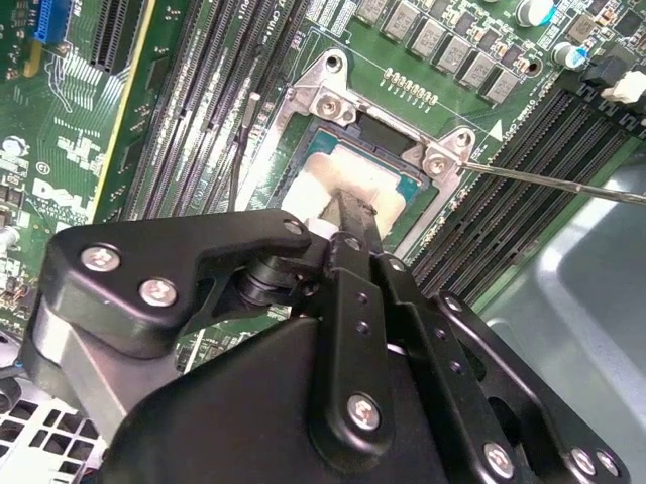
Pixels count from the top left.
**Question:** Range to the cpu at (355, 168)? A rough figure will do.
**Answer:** 15 cm.

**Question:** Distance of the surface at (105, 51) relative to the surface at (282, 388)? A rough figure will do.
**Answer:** 12 cm.

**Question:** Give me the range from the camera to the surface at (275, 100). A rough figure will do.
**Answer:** 14 cm.

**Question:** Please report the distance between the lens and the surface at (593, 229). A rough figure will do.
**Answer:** 17 cm.

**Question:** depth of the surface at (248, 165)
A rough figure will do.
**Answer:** 16 cm.

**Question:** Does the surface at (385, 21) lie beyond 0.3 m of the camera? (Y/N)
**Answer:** N.

